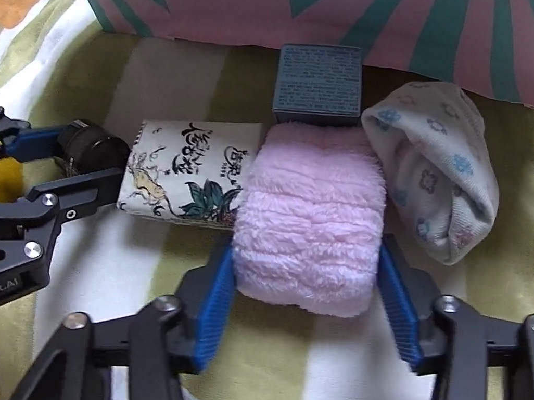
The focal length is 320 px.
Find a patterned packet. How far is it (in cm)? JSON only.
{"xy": [187, 169], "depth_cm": 12.8}
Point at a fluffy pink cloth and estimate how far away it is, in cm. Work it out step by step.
Location: (308, 225)
Endpoints: (239, 205), (382, 227)
Span in pixels = √((382 − 239)² + (227 − 205)²) = 145 px
Physical span ≈ 5.0 cm
Distance from the camera = focal length × physical span / span in pixels = 320 × 5.0 / 145 = 11.0 cm
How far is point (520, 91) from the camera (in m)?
0.14
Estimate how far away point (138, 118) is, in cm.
16.3
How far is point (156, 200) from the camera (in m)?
0.12
